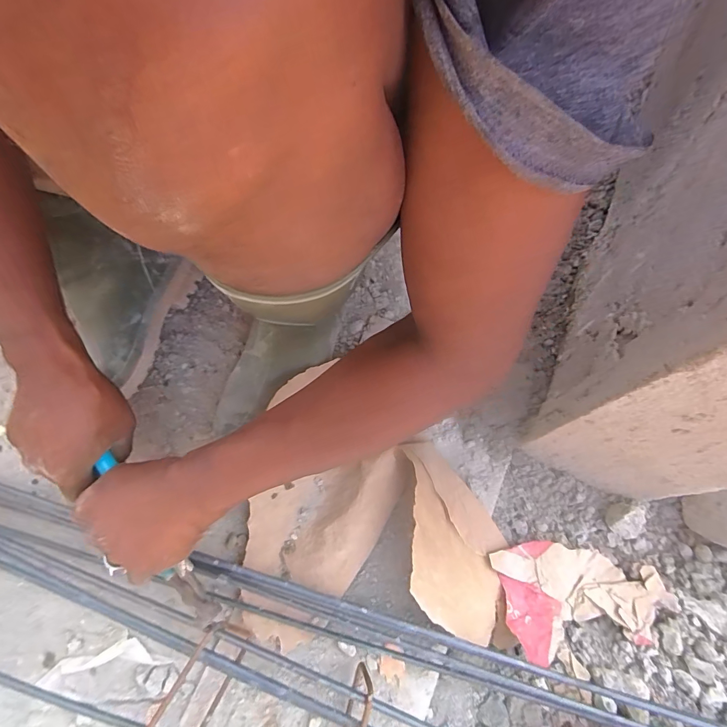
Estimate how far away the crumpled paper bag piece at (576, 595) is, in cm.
40.4
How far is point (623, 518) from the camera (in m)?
0.420
